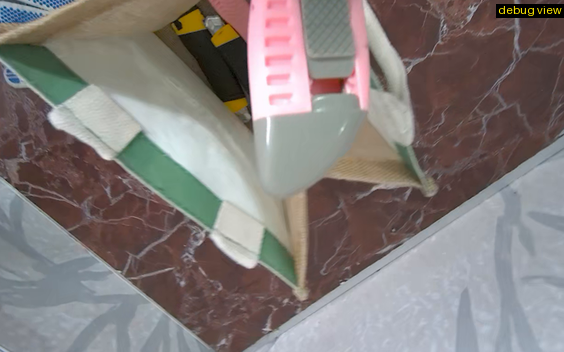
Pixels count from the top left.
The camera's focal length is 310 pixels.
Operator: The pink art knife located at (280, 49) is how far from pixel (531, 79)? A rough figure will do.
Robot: 46 cm
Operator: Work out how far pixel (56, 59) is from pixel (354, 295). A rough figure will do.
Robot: 52 cm
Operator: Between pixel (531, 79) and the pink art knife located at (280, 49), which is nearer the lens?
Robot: The pink art knife located at (280, 49)
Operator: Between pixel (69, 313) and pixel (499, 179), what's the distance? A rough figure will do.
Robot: 69 cm
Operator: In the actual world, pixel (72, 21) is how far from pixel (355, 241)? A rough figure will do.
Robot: 45 cm
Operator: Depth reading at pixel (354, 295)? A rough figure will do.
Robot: 56 cm
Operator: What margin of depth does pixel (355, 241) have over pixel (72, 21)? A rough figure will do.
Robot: 33 cm
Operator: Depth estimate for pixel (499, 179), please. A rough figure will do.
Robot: 45 cm
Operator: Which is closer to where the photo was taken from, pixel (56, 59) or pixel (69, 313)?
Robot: Pixel (56, 59)
